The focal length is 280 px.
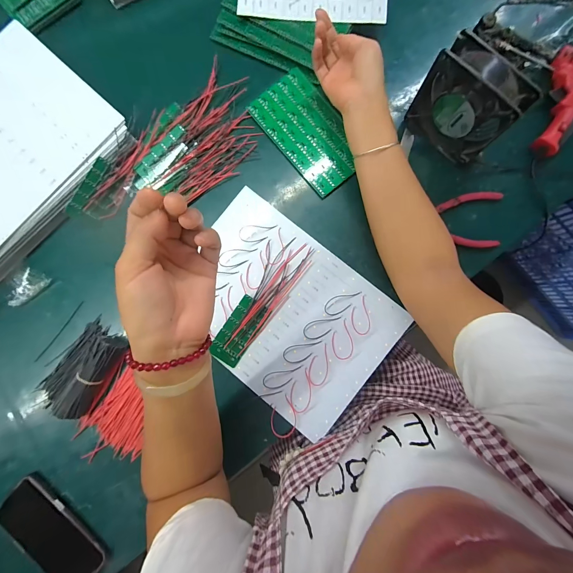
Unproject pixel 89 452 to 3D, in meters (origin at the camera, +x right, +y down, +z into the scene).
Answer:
(-0.281, 0.237, 0.397)

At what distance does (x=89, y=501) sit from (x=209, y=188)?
48.8 centimetres

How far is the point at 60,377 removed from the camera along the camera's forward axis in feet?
1.357

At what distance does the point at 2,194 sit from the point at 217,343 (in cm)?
38.3

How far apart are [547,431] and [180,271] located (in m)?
0.291

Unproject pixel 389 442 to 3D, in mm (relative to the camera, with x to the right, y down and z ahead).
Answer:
(100, 152, 273)

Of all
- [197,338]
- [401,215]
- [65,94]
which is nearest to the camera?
[197,338]

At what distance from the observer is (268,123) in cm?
44.0

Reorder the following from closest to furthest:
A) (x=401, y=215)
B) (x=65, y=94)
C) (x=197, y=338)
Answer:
(x=197, y=338) < (x=401, y=215) < (x=65, y=94)

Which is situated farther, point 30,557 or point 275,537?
point 30,557

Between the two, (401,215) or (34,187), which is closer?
(401,215)

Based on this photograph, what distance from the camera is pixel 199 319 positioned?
8.80 inches

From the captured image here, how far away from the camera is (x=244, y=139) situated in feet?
1.442

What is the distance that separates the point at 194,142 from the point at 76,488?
0.541m

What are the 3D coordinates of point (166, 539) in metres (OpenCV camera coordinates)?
(-0.104, 0.219, 0.242)

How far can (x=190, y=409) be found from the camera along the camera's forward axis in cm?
25.2

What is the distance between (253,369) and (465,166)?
1.439 feet

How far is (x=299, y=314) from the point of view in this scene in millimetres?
417

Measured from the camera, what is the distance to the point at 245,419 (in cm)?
39.6

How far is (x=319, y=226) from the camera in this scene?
435 mm

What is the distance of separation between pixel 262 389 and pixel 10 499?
385 mm

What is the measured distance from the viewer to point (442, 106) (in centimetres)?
37.8

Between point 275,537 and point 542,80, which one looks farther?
point 542,80
